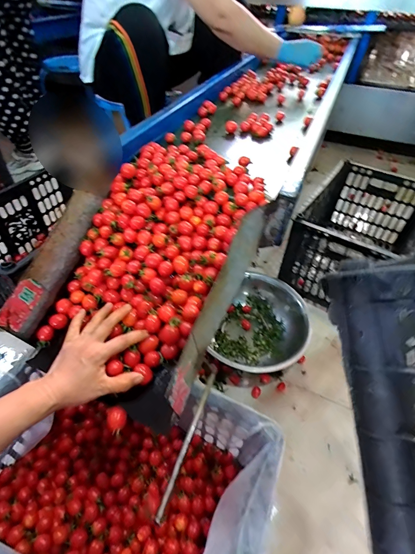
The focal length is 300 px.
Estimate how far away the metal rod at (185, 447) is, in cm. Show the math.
Endpoints: (214, 370), (155, 523)
True size ≈ 18.5 cm
Size in pixels = √((214 − 155)² + (523 − 370)²) = 164 px
Depth = focal length × true size ÷ size in pixels = 300 × 18.5 ÷ 164 = 33.8 cm
